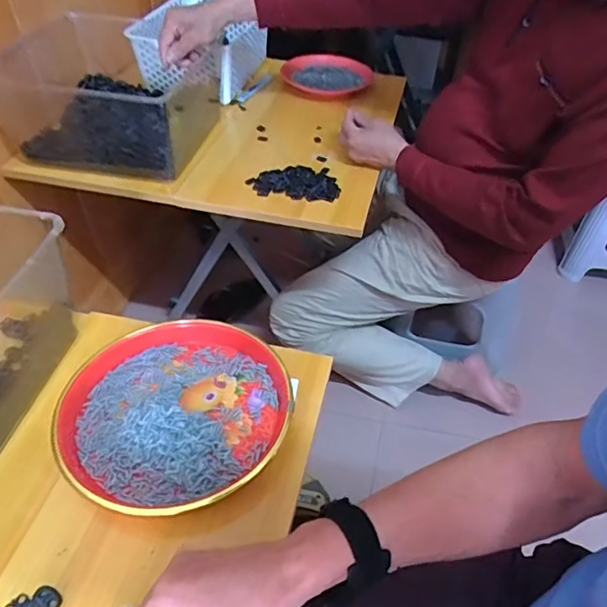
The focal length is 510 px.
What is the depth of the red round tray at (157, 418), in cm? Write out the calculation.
Edge pixels: (53, 418), (290, 418)
Physical size: about 24.2 cm
Size in the image = 290 - 53 = 237 px
Distance = focal length * physical size / size in the image = 510 * 24.2 / 237 = 52.1 cm
